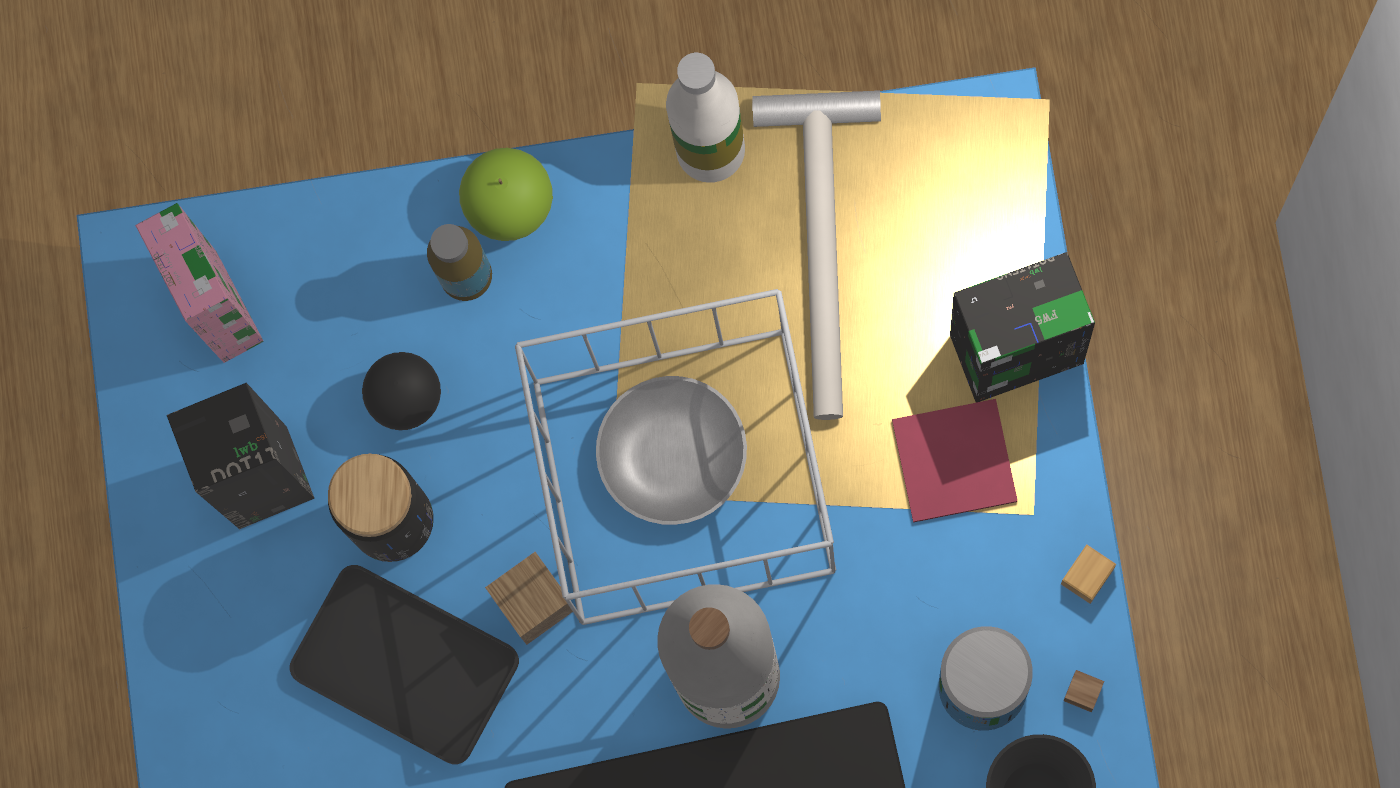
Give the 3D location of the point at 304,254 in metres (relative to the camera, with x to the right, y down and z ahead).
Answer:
(-0.344, -0.121, 2.896)

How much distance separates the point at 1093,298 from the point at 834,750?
99.5cm

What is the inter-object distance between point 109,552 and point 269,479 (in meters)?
0.95

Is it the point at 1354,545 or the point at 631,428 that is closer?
the point at 631,428

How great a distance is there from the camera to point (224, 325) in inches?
109.61

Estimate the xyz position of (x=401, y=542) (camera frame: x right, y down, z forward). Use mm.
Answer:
(-248, 123, 2765)

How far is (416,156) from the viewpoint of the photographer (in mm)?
3701

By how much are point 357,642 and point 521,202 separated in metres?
0.40

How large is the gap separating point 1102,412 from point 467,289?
994mm

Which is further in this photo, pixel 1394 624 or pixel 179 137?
pixel 179 137

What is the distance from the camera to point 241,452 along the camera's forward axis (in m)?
2.67

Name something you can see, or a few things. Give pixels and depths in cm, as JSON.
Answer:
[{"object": "block", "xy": [1088, 574], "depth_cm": 277.7}]

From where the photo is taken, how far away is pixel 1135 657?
2788 mm

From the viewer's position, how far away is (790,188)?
288.4 cm

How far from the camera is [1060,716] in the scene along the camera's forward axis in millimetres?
2781

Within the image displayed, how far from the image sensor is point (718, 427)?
2.84 metres

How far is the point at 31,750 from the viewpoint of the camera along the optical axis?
3.59 m

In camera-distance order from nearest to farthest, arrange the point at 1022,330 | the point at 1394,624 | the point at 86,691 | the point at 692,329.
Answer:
the point at 1022,330 < the point at 692,329 < the point at 1394,624 < the point at 86,691
